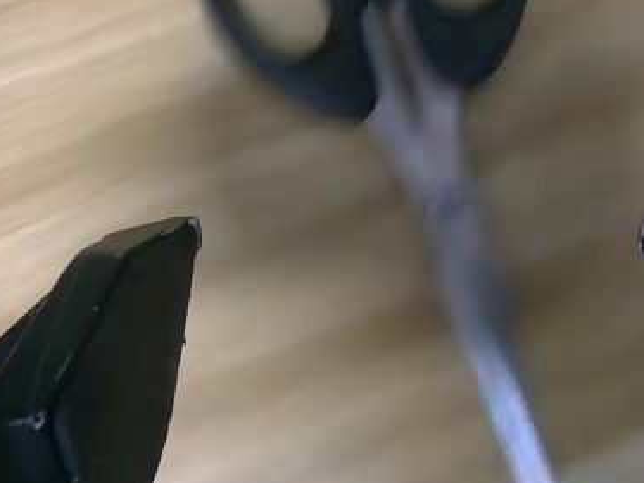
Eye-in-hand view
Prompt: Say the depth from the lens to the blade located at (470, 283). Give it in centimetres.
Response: 13.0 centimetres

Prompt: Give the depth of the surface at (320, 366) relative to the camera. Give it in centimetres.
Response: 13.3 centimetres

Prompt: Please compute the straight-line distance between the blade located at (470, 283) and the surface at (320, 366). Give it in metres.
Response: 0.033 metres

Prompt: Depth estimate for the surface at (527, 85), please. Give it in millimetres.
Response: 131 millimetres

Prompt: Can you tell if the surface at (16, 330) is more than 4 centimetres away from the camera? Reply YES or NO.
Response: YES

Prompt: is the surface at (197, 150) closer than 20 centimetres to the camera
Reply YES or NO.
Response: YES

